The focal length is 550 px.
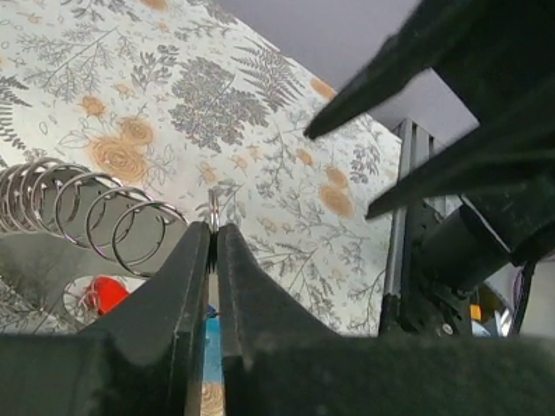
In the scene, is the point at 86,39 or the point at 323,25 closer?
the point at 86,39

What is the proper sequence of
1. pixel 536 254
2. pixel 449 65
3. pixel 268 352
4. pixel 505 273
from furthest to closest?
pixel 505 273
pixel 536 254
pixel 449 65
pixel 268 352

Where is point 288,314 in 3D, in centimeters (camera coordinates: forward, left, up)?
(8.7, -0.1, -1.6)

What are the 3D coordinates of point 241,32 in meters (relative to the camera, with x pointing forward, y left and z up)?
(0.667, 0.045, 0.219)

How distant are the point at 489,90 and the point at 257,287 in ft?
0.524

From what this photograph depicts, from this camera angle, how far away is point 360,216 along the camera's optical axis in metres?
0.533

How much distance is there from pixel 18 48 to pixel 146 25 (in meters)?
0.169

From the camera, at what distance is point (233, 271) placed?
108 mm

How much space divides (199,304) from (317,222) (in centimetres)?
39.3

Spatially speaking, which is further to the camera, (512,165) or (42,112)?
(42,112)

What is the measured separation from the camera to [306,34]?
2.435 ft

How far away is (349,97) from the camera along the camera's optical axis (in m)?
0.183

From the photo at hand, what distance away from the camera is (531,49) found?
20.1 cm

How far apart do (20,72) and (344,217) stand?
30.5cm

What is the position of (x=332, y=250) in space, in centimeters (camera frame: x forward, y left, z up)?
(47.0, -4.5, -3.5)

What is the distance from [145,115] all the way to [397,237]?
0.266 metres

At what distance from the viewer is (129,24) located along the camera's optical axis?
521 mm

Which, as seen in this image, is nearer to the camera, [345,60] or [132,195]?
[132,195]

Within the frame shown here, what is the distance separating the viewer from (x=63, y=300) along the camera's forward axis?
0.950 feet

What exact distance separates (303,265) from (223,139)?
13.6 centimetres

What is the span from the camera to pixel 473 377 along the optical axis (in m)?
0.035

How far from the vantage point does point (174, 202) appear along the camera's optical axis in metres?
0.394

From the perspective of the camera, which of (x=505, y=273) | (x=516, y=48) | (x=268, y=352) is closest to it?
(x=268, y=352)
